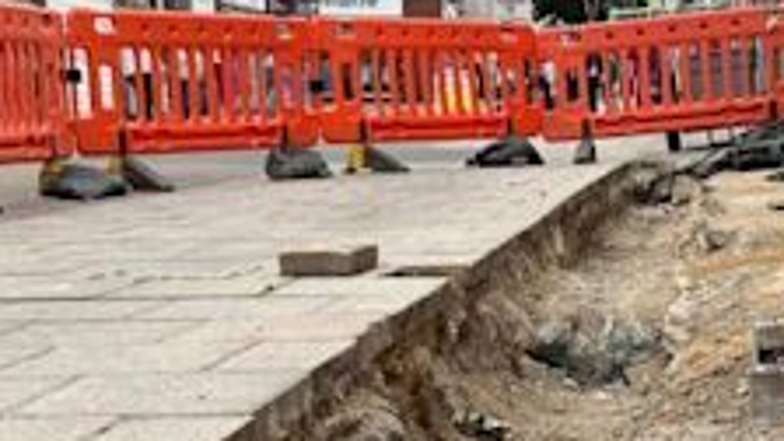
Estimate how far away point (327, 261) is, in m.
6.328
